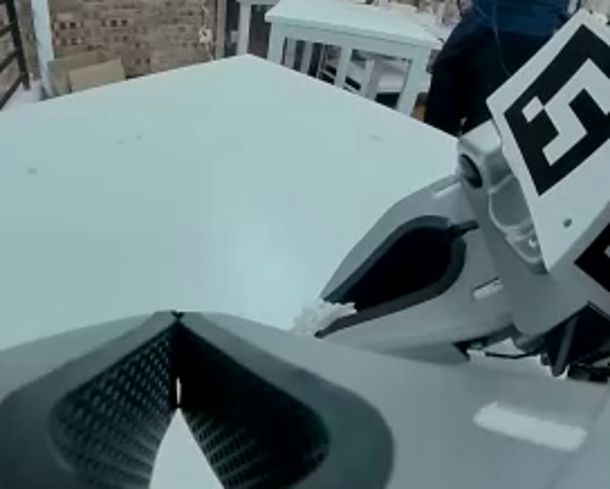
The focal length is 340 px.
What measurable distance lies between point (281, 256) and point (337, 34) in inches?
39.63

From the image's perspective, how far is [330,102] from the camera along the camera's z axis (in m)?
0.477

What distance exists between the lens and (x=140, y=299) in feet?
0.655

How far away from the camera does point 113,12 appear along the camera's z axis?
62.62 inches

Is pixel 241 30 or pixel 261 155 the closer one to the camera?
pixel 261 155

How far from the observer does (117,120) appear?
33.5 centimetres

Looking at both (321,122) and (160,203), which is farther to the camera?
(321,122)

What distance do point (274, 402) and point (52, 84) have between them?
90.62 inches

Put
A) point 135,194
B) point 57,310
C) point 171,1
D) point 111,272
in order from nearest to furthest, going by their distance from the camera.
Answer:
1. point 57,310
2. point 111,272
3. point 135,194
4. point 171,1

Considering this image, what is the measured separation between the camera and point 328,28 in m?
0.979

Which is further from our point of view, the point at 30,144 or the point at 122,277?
the point at 30,144

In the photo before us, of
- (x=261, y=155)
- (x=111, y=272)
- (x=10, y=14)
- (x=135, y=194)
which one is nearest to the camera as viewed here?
(x=111, y=272)

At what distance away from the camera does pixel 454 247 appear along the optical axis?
0.564 ft

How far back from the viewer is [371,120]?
0.453 meters

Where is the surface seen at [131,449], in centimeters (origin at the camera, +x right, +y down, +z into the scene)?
(-4.3, 6.0, 8.5)

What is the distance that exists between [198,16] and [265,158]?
2208 mm

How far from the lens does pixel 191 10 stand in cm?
183.3

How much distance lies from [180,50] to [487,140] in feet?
7.999

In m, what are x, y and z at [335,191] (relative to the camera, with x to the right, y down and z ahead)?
(0.029, -0.047, 0.324)

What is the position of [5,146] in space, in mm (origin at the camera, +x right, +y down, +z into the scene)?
(-308, -89, 254)

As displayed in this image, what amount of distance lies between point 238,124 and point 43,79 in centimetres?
215.8

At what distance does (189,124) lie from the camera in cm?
35.7

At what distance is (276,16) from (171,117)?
0.846 m
